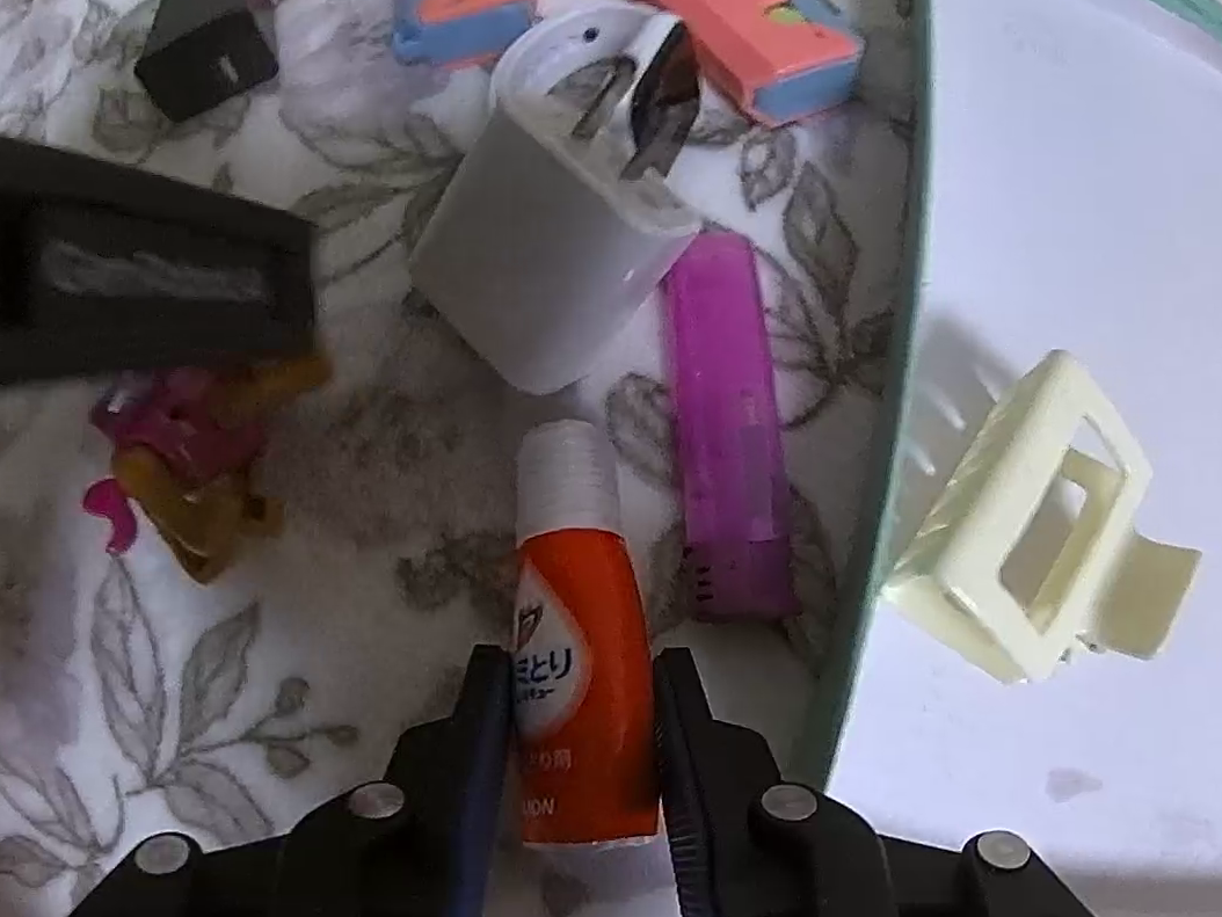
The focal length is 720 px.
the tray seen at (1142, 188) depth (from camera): 14.3 centimetres.
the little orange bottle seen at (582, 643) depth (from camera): 11.0 centimetres.
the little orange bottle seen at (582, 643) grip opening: 2.2 centimetres.
